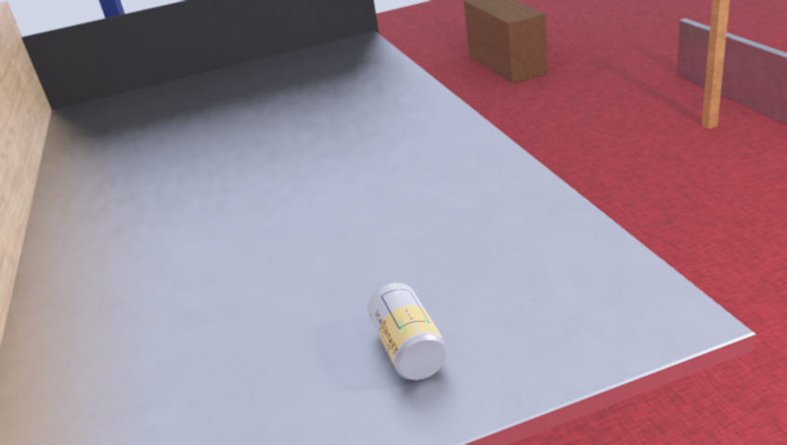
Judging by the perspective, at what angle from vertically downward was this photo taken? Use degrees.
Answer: 59 degrees
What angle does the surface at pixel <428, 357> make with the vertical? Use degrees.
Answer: 0 degrees
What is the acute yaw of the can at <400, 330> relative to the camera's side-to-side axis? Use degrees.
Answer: 72 degrees
